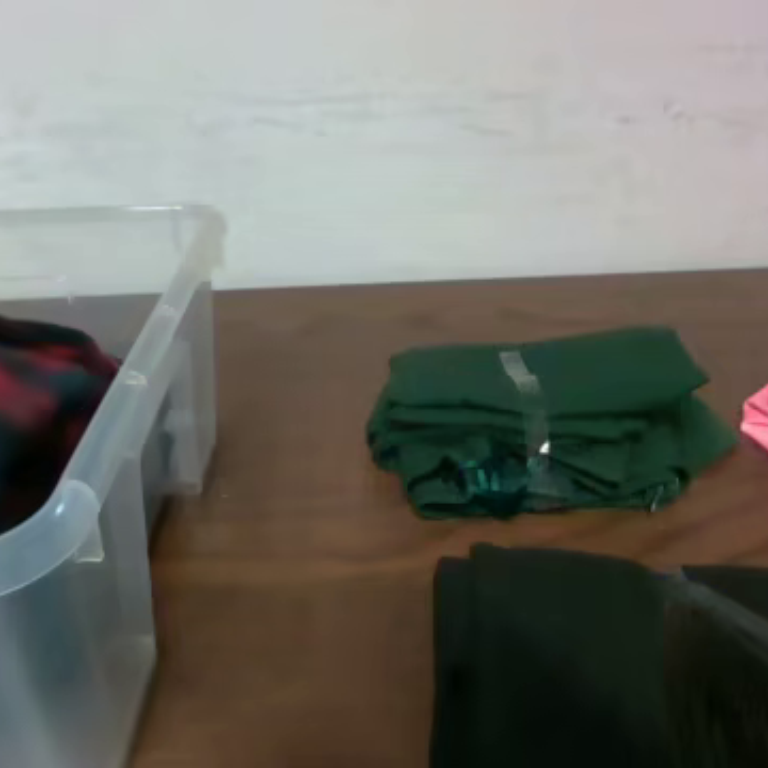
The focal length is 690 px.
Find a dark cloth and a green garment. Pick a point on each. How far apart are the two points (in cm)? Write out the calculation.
Dark cloth: at (551, 643), depth ≈ 25.9 cm
Green garment: at (636, 436), depth ≈ 35.0 cm
Difference in the image plane ≈ 10.2 cm
Depth difference = 35.0 - 25.9 = 9.1 cm
Total distance = √(difference in the image plane² + depth difference²) = √(10.2² + 9.1²) = 13.7 cm
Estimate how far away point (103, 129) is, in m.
0.56
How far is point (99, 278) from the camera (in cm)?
39.6
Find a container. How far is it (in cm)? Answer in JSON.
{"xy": [101, 269], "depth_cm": 39.4}
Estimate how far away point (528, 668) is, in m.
0.25
